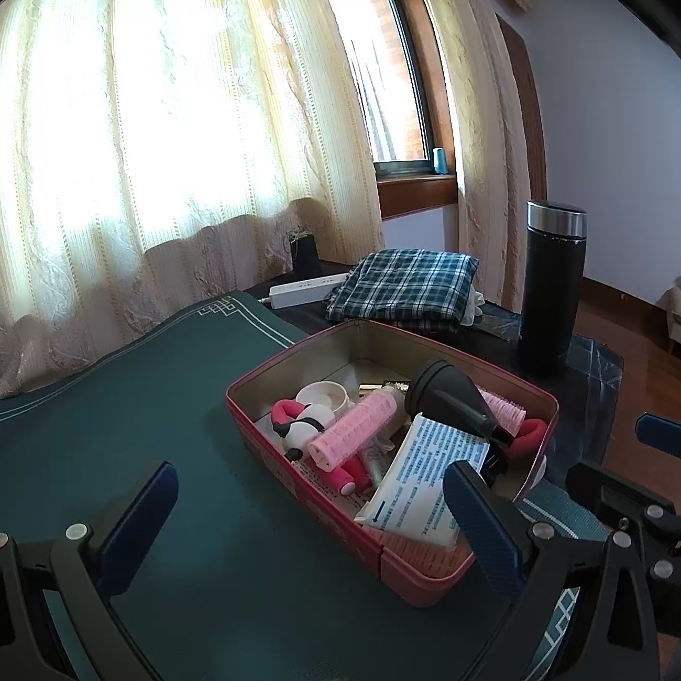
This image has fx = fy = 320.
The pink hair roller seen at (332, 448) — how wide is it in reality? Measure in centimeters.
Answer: Maybe 2.3cm.
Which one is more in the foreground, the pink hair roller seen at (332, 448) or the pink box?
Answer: That would be the pink hair roller.
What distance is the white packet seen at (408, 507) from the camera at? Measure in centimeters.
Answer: Depth: 15.8cm.
